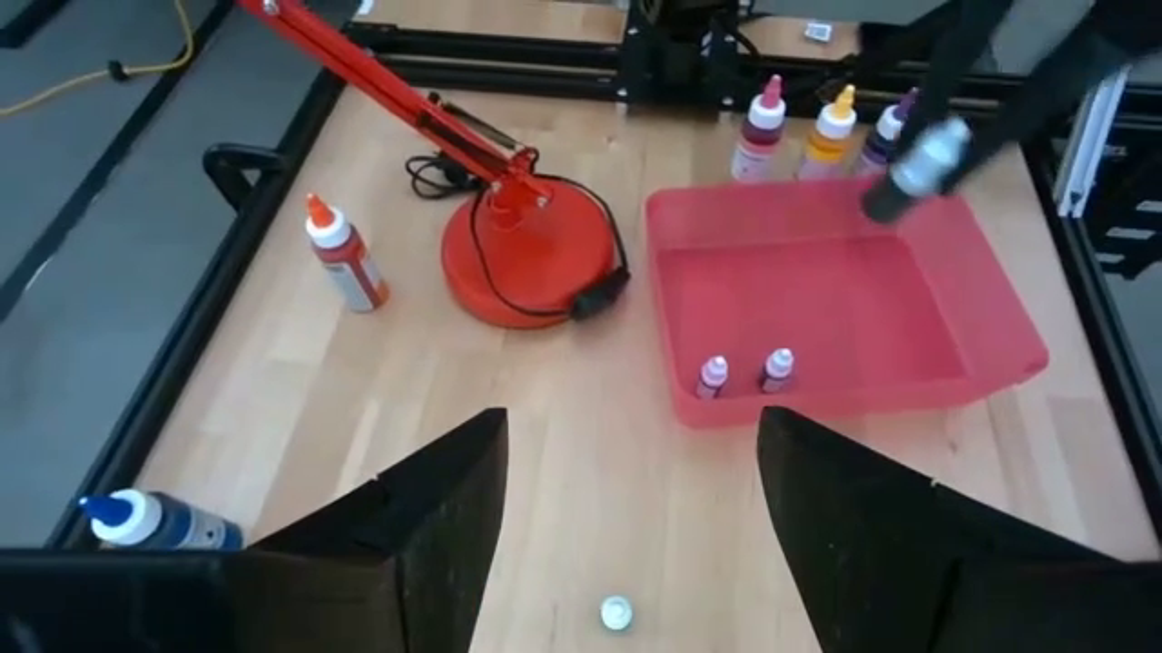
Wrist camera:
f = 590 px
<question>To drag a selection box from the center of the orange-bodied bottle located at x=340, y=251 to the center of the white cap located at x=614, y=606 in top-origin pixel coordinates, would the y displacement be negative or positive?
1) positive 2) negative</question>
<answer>1) positive</answer>
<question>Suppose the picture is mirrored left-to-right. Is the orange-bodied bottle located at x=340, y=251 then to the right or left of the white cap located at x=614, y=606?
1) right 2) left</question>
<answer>1) right</answer>
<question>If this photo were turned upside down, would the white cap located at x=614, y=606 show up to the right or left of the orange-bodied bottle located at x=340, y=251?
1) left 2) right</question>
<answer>1) left</answer>
